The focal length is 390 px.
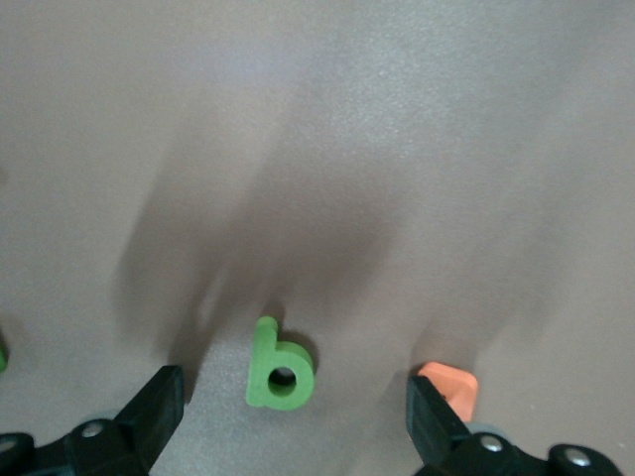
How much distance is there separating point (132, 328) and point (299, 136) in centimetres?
9.5

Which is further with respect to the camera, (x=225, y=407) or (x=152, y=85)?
(x=225, y=407)

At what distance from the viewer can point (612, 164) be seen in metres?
0.134

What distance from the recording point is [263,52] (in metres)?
0.127

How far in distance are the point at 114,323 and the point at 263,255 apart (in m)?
0.063

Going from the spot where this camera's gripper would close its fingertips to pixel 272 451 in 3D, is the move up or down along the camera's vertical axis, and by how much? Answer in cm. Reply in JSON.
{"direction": "down", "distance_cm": 2.2}

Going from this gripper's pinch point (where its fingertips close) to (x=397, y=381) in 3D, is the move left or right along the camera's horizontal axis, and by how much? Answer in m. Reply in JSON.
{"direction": "right", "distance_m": 0.040}

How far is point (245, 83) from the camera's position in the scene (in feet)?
0.422

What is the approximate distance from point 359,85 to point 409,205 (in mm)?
44

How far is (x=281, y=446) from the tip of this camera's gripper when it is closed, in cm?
2.3

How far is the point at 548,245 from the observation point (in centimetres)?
13.9

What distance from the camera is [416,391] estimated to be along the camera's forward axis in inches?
5.33

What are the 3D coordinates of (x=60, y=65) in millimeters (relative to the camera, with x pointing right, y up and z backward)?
(-87, 59, -127)

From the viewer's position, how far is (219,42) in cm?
12.6

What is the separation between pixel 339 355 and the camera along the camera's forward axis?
0.482 feet

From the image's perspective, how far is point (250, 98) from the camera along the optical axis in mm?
129

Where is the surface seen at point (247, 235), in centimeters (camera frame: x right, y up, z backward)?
(-2.6, 0.2, -13.8)

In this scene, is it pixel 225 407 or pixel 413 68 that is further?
pixel 225 407

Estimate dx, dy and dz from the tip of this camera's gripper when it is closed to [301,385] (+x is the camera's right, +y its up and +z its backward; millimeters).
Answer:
(3, 10, 23)

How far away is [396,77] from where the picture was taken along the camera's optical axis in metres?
0.129

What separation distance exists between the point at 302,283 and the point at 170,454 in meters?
0.090

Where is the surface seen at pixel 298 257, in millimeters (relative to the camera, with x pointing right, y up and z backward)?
(-8, -5, -140)

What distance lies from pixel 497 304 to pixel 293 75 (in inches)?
4.35

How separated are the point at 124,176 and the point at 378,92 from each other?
0.303 ft

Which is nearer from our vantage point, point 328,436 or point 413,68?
point 413,68
